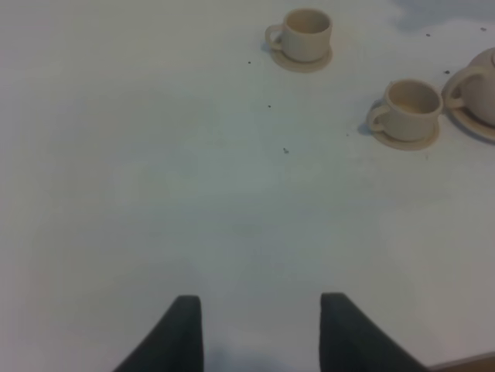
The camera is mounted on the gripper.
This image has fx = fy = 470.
Would rotating the camera to the left push the tan teacup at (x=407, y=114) further from the centre of view? Yes
Would denying that the tan teacup is to the left of the handle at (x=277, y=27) be a mistake? No
Which half of the picture would contain the part of the saucer at (x=418, y=145), left or right, after a flip that keeps the left and right edges where they are? Right
If the saucer at (x=418, y=145) gets towed away from the middle of the image, which side goes first, left or right? Right
